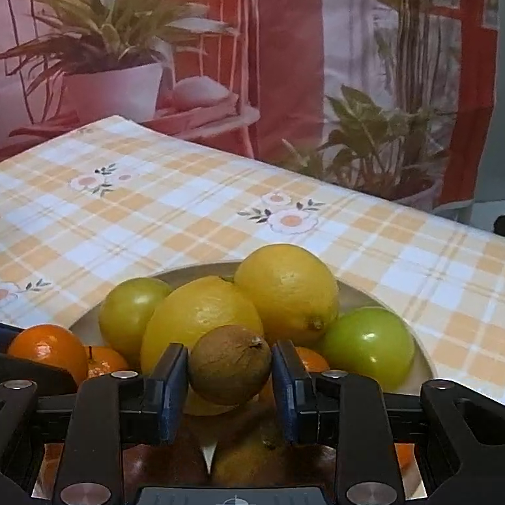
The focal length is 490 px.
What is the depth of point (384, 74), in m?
0.765
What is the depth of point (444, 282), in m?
0.309
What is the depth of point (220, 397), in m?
0.133
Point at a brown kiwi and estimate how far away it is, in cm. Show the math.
Pixel: (230, 365)
Opposite edges: (229, 325), (229, 406)
Apparent span = 406 - 325 = 81 px
Real span ≈ 2.4 cm
Depth = focal length * real span / apparent span = 490 * 2.4 / 81 = 14.5 cm
